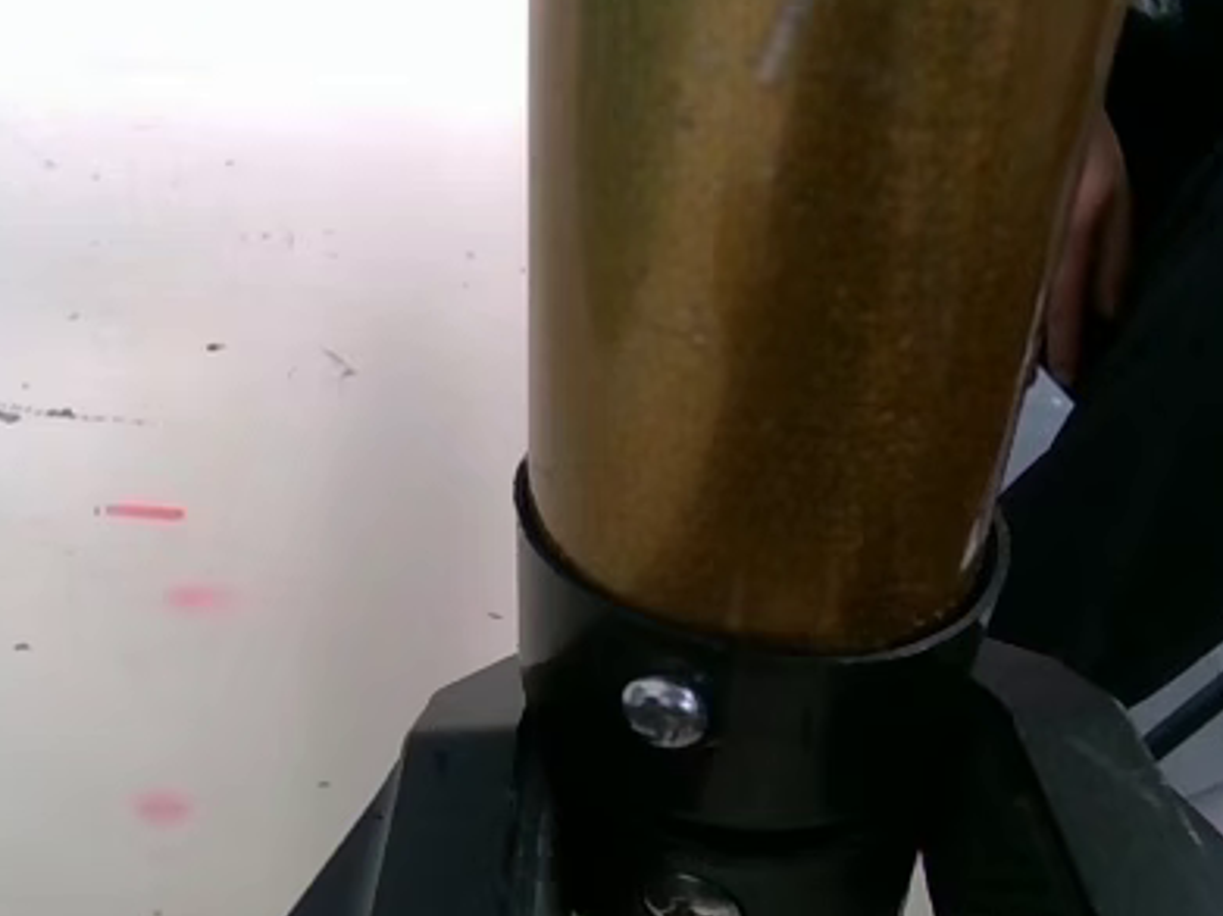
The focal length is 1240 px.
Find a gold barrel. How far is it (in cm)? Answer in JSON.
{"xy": [824, 23], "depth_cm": 5.5}
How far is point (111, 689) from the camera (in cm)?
15.6
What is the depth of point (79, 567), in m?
0.17
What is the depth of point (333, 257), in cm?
23.1
